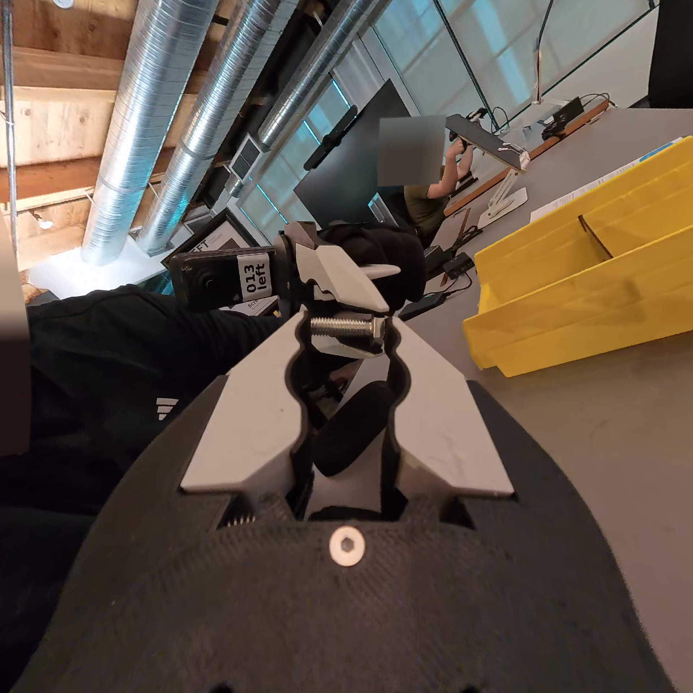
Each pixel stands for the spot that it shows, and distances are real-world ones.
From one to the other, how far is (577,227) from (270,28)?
3.619 m

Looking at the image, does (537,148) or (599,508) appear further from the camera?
(537,148)

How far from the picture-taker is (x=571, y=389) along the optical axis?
0.292 m

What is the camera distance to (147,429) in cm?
34.9

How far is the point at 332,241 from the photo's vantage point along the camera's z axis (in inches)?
8.37

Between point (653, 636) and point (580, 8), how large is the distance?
539.3 centimetres

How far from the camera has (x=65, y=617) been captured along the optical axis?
4.5cm

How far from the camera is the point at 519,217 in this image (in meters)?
0.863

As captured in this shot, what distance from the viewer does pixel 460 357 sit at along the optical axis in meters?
0.461

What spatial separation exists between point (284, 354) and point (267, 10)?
145.14 inches

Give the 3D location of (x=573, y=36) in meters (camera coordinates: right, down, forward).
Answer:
(2.551, -3.479, 3.264)

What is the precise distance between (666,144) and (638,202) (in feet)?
1.592

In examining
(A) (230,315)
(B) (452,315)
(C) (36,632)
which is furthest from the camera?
(B) (452,315)

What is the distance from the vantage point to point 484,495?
0.062m

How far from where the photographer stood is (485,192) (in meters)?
1.530

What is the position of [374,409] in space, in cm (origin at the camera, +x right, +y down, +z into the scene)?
(4.5, 10.2, 47.2)

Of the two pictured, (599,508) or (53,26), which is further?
(53,26)
